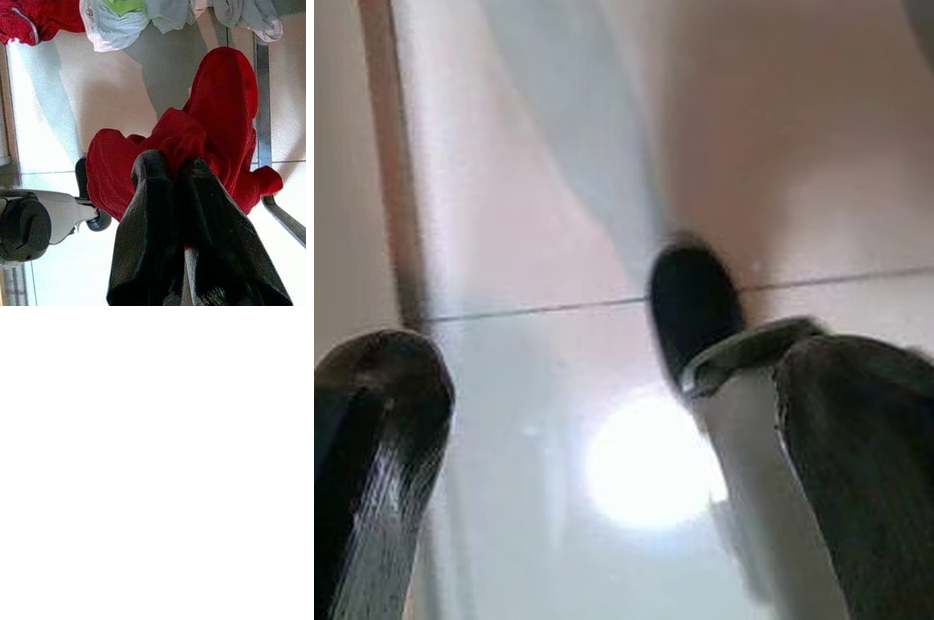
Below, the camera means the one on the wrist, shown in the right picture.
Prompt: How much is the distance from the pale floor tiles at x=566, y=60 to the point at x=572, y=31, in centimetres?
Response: 2 centimetres or so.

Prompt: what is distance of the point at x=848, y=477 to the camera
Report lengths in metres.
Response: Around 0.09 metres.

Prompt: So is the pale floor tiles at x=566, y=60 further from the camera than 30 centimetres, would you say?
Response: Yes.

